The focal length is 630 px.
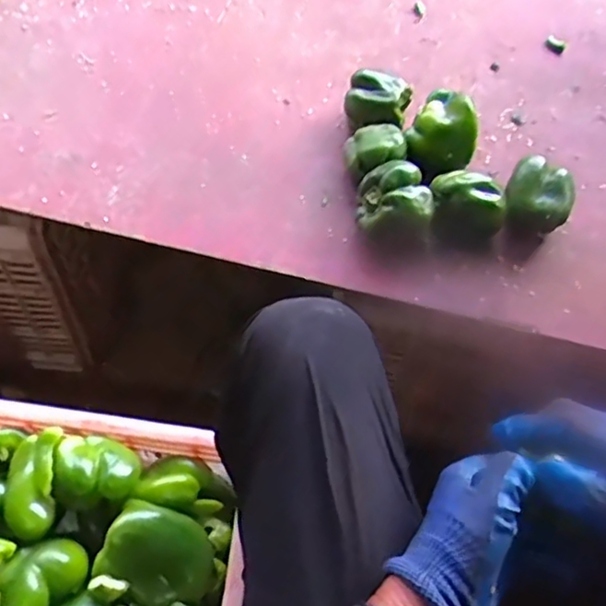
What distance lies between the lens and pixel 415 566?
0.38m

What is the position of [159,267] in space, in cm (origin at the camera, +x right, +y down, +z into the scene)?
(-18.4, -4.6, 81.0)

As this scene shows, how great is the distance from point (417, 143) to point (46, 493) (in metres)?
0.51

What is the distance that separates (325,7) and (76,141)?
1.335 ft

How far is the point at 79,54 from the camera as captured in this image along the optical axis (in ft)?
2.58

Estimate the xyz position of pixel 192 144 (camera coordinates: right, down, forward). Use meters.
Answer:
(-0.125, -0.180, 0.712)

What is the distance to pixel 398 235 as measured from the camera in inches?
24.34

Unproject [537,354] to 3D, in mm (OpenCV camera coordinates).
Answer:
(240, 52, 645)

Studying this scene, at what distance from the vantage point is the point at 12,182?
653 mm

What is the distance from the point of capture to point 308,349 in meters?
0.43

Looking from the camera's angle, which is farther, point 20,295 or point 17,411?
point 20,295

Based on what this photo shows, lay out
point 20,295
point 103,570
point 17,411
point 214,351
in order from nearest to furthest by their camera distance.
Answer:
point 103,570, point 17,411, point 20,295, point 214,351

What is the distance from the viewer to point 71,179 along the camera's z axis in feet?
2.18

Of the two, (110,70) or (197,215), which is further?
(110,70)

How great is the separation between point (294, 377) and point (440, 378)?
33.1cm

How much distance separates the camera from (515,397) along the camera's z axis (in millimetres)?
715

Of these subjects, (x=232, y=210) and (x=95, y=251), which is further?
(x=95, y=251)

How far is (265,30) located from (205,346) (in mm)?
432

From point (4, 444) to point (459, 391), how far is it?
1.585 feet

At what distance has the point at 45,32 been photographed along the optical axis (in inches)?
31.67

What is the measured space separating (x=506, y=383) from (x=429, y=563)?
14.32 inches

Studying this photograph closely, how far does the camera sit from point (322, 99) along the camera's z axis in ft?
2.54

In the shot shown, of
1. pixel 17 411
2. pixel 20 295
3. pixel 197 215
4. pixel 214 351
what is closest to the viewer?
pixel 17 411
